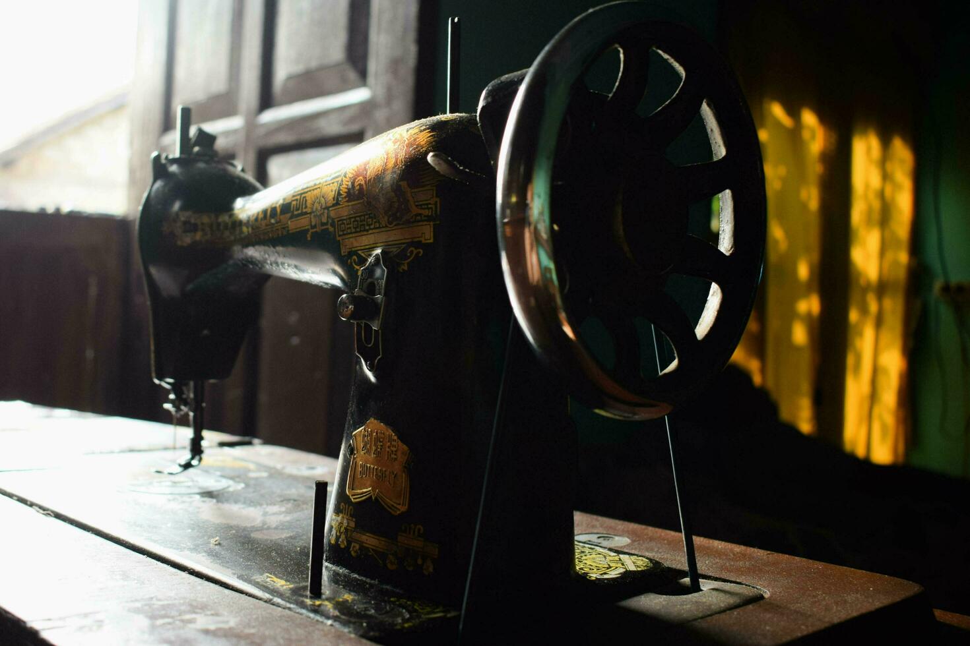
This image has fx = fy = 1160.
(1) I want to know how far the black sewing machine body seen at x=402, y=351 is from the camera.
1. 108.1 cm
2. 49.8 cm
Solution: 2
(2) Tell me how far into the scene the brass name plate sits, measured from the camera.
1. 73.3 cm
2. 50.0 cm
Solution: 2
(3) What's the camera depth reading for the point at x=553, y=463?
1. 97.2 cm
2. 388.4 cm
3. 48.6 cm
4. 194.3 cm
Solution: 3
(4) Please tell me the depth of the point at x=513, y=487 as seen from the camera.
1. 6.6 cm
2. 12.7 cm
3. 47.5 cm
4. 24.6 cm
Solution: 3
(5) If I'm looking through this camera, how far away is the point at x=351, y=532?
1. 18.0 cm
2. 50.9 cm
3. 36.0 cm
4. 25.5 cm
Solution: 2
(6) From the camera, how far is the point at x=349, y=496?
1. 51.3 cm
2. 94.3 cm
Solution: 1
(7) Give the 3D distance separating the black sewing machine body seen at x=402, y=351 and the brass name plate seen at x=379, y=467.
1. 5.1 cm
2. 0.6 cm
3. 1.3 cm
4. 2.5 cm
Solution: 1
